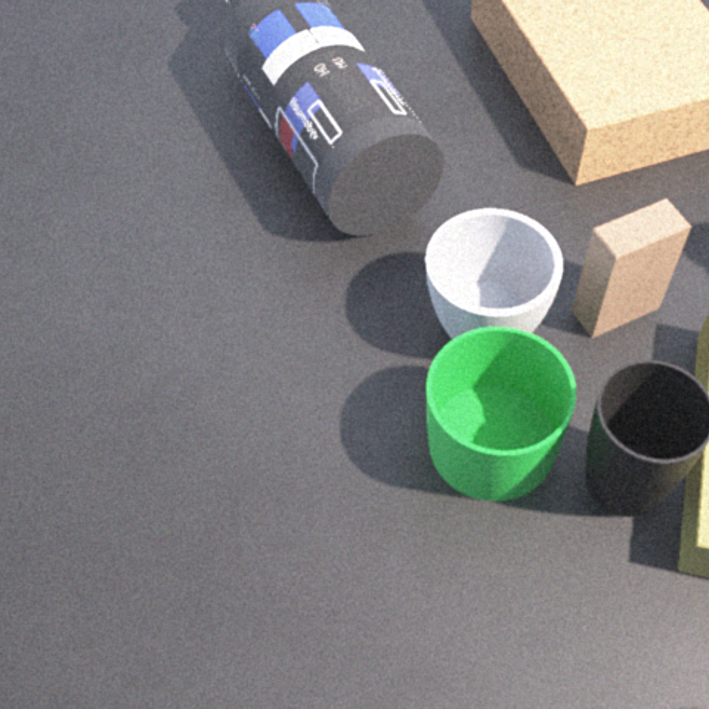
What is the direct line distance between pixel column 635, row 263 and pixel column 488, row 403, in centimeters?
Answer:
10
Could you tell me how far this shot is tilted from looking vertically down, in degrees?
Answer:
33
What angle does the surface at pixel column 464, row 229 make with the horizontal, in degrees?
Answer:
86
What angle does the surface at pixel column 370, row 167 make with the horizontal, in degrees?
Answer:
90
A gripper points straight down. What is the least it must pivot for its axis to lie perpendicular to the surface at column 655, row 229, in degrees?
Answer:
1
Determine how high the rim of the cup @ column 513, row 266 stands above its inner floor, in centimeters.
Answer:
4
